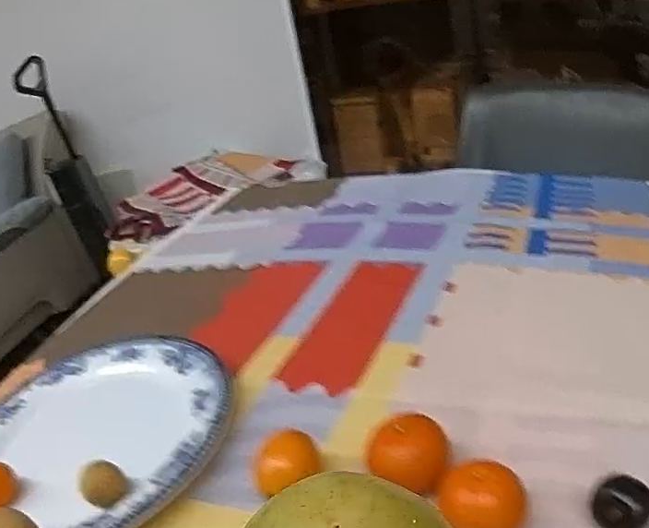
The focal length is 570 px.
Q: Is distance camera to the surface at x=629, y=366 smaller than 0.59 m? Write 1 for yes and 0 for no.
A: 1
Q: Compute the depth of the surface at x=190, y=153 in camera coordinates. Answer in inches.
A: 76.3 in.
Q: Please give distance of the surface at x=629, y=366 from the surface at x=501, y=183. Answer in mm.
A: 365 mm.
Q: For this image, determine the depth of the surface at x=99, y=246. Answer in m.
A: 2.029 m.
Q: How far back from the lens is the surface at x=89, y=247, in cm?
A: 203.8 cm.
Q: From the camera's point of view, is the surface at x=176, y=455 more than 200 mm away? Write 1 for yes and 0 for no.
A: 1
